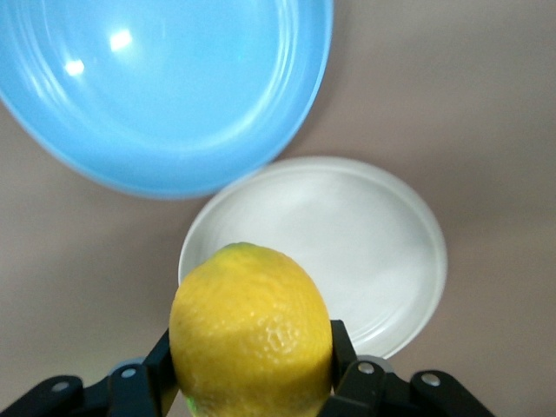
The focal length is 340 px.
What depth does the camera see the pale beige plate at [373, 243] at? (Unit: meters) 0.266 meters
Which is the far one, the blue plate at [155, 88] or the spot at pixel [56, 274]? the spot at pixel [56, 274]
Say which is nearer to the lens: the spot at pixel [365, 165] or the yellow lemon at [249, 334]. the yellow lemon at [249, 334]
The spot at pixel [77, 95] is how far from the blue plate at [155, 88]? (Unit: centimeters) 5.3 centimeters
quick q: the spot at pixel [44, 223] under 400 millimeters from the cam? yes
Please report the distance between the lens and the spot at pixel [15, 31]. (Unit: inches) 8.0 inches
